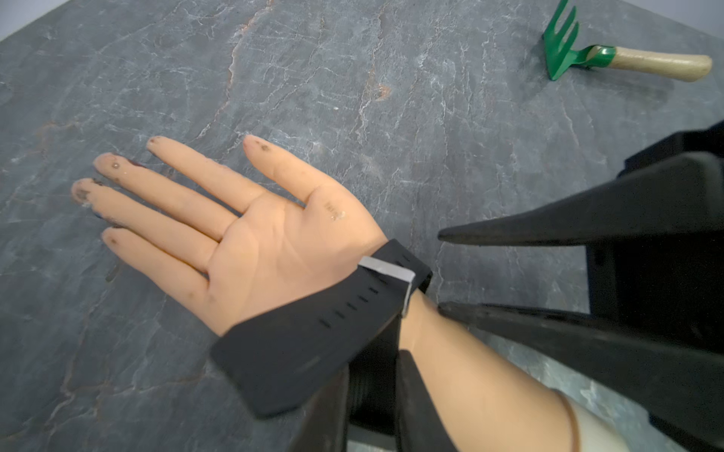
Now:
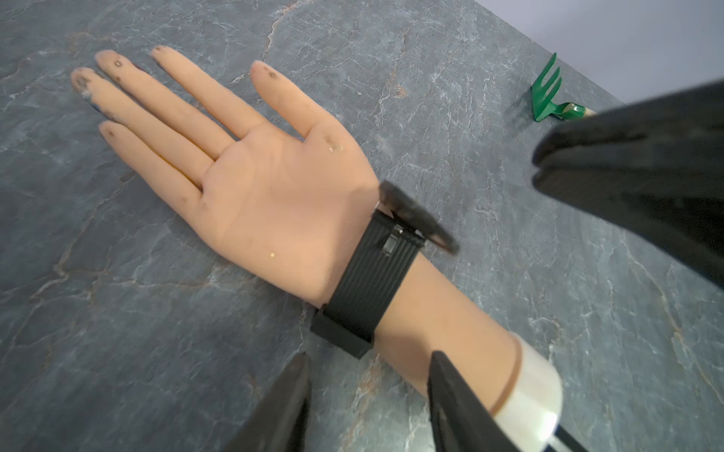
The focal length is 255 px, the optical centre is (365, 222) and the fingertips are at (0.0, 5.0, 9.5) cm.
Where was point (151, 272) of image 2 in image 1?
[148, 374]
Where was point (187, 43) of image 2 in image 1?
[148, 104]
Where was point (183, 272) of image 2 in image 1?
[179, 368]
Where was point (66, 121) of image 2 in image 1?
[47, 229]
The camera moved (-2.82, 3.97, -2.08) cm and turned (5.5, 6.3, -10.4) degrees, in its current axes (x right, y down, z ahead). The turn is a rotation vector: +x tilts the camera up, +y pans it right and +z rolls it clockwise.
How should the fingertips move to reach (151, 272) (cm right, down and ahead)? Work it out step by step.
Match in image 1: (148, 374)
Lens distortion: small
With the camera's turn undone = (148, 374) rotated by (-5.5, -6.3, 10.4) degrees = (46, 377)
Parallax in x = 46 - 151 = -105 px
Pixels from centre = 46 - 365 = -319 px
Depth = (focal length * move right - pixels from centre * move ahead) / parallax = (255 * (-2.82) - (-319) * (-2.08)) / (-105) = (-719.1 - 663.52) / (-105) = -1382.62 / (-105) = 13.2 cm
Right of the camera ~ -11.1 cm
Down from the camera ~ 2.4 cm
From the fingertips = (right, down, depth) - fingertips = (-11.1, 2.4, 13.2) - (0.0, 5.0, 9.5) = (-11.1, -2.6, 3.7) cm
If I closed now, would that point be between the fingertips? no
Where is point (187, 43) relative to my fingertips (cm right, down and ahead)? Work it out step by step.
Match in image 1: (148, 104)
Lens distortion: small
With the camera's turn undone = (148, 104) rotated by (-5.5, -6.3, 10.4) degrees = (132, 81)
Parallax in x = 132 - 187 = -55 px
Pixels from centre = 132 - 365 = -233 px
Depth = (focal length * move right - pixels from centre * move ahead) / parallax = (255 * (-2.82) - (-233) * (-2.08)) / (-55) = (-719.1 - 484.64) / (-55) = -1203.74 / (-55) = 21.9 cm
Right of the camera ~ -15.3 cm
Down from the camera ~ -14.5 cm
From the fingertips = (right, down, depth) - fingertips = (-15.3, -14.5, 21.9) - (0.0, 5.0, 9.5) = (-15.3, -19.5, 12.4) cm
If I closed now, would that point be between the fingertips? no
